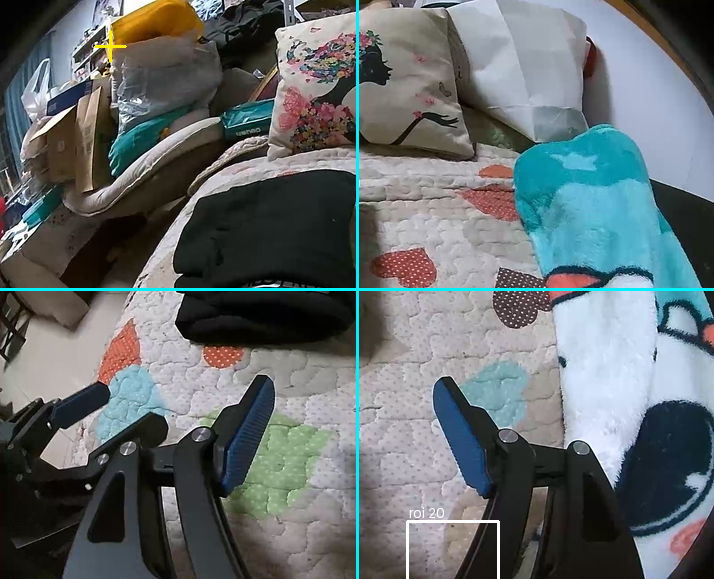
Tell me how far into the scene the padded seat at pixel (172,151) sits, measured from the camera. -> ~43.1 centimeters
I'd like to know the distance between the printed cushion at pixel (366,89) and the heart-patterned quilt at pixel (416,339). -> ~41.1 centimeters
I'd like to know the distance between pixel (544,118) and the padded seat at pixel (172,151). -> ~75.0 centimeters
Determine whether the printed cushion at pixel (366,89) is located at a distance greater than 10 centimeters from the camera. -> Yep
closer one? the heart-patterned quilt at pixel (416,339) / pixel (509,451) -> Pixel (509,451)
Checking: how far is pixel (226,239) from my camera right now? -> ~22.2 centimeters
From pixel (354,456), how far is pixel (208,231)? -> ~22.9 centimeters
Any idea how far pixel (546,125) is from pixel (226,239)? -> ~54.7 centimeters
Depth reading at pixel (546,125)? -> ~32.3 centimeters
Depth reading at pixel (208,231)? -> ~22.9 centimeters
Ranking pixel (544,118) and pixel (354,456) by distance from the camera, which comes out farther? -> Pixel (544,118)
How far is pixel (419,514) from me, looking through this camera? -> ~12.4 centimeters
